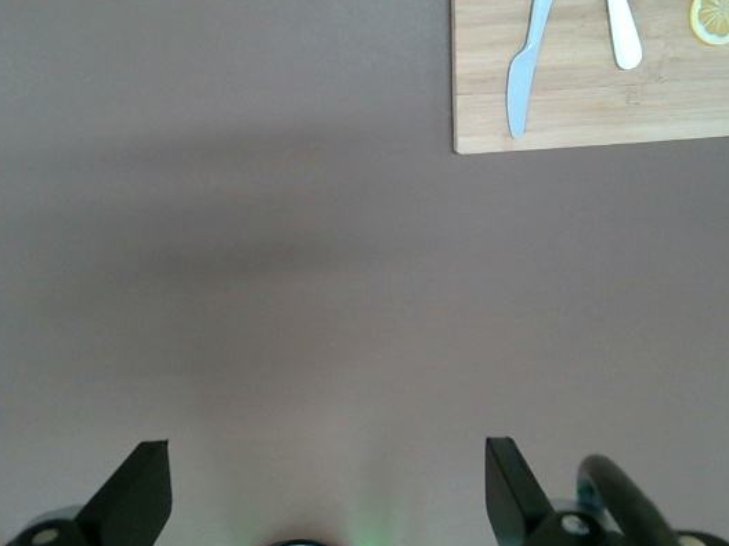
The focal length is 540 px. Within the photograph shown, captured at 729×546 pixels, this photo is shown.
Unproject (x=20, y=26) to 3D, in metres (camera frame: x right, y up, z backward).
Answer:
(-0.307, 0.219, -0.463)

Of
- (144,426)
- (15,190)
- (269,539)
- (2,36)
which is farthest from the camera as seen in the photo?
(269,539)

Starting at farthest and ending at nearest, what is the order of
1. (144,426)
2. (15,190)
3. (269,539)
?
(269,539), (144,426), (15,190)

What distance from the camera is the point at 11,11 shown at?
45.8 cm

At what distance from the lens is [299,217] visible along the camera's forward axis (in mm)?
538

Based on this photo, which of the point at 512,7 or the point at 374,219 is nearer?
the point at 512,7

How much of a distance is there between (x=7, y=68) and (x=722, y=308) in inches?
30.26

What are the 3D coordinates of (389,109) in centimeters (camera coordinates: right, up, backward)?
(2.4, 15.5, -50.3)

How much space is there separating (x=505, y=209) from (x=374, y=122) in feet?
0.53

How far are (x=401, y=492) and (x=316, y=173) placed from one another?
412mm

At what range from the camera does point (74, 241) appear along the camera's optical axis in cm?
53.8

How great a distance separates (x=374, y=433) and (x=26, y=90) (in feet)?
1.66

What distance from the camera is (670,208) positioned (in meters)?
0.55

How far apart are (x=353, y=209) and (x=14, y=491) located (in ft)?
1.77

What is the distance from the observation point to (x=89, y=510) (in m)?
0.12

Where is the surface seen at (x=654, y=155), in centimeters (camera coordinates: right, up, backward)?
(29.0, 11.8, -52.8)

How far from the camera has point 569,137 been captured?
1.680 feet

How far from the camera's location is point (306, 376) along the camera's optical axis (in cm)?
60.7

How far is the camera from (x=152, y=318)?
574 mm

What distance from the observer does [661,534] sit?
98mm

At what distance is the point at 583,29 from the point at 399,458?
19.86 inches

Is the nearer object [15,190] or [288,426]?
[15,190]

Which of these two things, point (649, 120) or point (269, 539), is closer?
point (649, 120)
